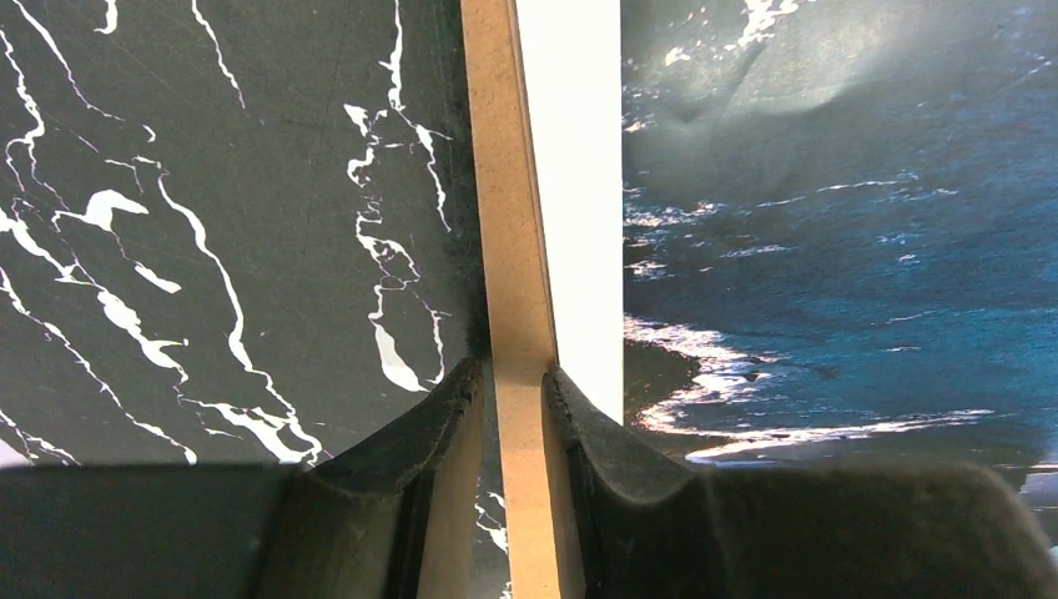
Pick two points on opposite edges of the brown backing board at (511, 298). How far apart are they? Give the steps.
Actual span ≈ 1.5 cm
Endpoints: (488, 300), (547, 295)
Apparent span = √((547 − 488)² + (300 − 295)²) = 59 px
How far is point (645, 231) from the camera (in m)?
0.120
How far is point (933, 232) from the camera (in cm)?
11.7
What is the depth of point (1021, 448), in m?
0.161
